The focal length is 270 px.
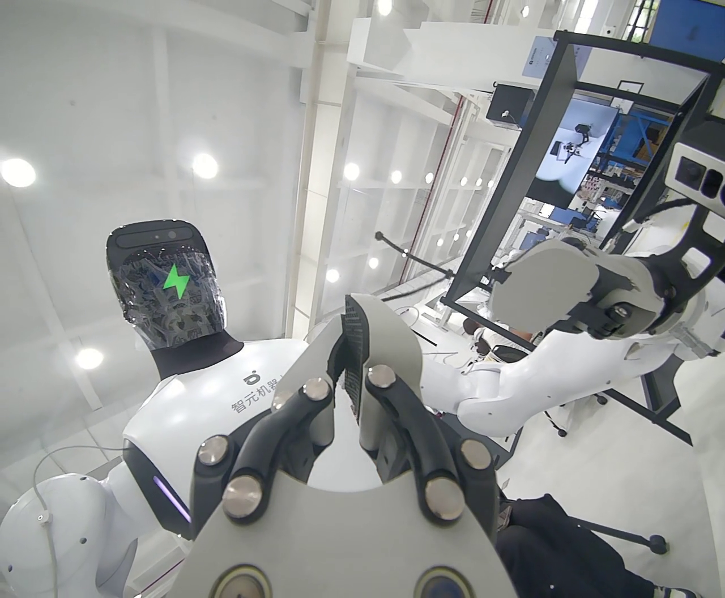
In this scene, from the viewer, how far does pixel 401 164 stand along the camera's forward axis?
3.925 metres

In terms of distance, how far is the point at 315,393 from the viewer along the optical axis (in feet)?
0.259

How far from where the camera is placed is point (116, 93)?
1.893m

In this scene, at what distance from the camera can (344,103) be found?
2540mm

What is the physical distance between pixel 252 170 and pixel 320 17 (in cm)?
149.4

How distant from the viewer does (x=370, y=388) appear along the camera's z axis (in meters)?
0.077

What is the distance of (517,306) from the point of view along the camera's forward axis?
6.46 inches

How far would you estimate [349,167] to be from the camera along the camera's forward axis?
328.3 cm

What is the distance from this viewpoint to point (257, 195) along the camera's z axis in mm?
3001

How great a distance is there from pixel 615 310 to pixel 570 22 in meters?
5.151

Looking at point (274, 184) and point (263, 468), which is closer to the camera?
point (263, 468)

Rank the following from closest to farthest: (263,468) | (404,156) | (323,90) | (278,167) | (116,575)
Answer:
(263,468), (116,575), (323,90), (278,167), (404,156)

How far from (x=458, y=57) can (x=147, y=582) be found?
638.7 centimetres

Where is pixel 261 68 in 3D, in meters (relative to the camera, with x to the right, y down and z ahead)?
(-0.873, -2.039, 2.369)

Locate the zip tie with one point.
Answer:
(415,257)

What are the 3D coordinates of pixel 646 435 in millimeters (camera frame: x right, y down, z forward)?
(1252, 610, 1082)

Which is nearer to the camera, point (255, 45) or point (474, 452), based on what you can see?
point (474, 452)

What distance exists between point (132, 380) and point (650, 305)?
4231 millimetres
